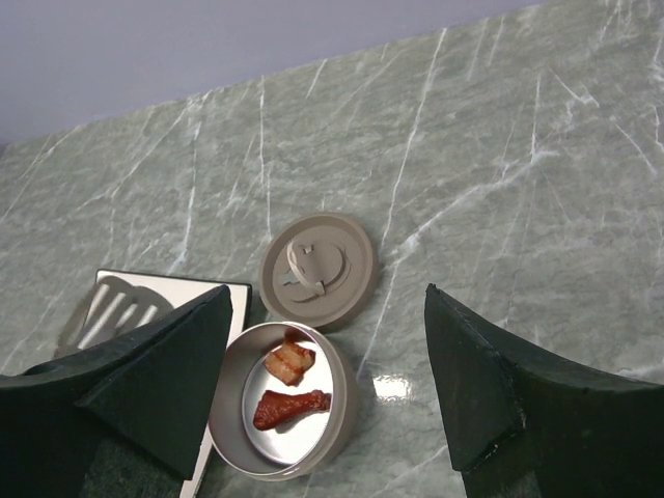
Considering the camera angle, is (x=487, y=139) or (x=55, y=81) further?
(x=55, y=81)

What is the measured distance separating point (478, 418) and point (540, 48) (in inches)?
17.20

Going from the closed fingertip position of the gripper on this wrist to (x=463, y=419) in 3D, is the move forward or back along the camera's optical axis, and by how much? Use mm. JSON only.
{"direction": "back", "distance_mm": 49}

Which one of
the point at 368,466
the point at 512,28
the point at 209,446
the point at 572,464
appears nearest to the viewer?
the point at 572,464

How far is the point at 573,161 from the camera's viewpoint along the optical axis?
350mm

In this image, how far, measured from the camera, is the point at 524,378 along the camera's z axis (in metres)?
0.069

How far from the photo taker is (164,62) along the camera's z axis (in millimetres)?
551

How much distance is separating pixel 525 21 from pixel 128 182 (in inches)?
20.87

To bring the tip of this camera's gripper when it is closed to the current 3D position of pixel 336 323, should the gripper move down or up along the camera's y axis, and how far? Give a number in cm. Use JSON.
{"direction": "down", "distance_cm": 4.7}

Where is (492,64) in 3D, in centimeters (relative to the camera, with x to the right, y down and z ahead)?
(15.9, -19.0, 42.2)

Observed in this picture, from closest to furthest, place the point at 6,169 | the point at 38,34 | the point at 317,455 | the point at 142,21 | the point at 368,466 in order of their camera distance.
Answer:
the point at 317,455, the point at 368,466, the point at 142,21, the point at 38,34, the point at 6,169

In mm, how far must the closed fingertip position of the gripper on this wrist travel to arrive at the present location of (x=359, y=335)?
214

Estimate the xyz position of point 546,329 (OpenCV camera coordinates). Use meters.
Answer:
(0.155, 0.062, 0.304)

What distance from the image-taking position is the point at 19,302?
0.537m

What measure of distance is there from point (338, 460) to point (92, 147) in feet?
1.931

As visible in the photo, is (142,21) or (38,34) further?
(38,34)

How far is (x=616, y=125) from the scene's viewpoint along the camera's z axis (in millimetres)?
349

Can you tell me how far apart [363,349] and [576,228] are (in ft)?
0.655

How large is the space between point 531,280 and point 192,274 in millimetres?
340

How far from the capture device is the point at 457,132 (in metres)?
0.404

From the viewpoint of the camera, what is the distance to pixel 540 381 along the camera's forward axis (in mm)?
64

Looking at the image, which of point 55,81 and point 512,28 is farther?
point 55,81

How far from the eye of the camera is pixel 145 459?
0.085 m

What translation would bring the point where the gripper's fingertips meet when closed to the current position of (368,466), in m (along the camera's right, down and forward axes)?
(0.027, 0.149, 0.159)

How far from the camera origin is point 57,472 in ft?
0.206

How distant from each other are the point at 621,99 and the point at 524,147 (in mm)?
92

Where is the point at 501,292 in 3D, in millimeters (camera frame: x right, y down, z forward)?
(130, 36, 327)
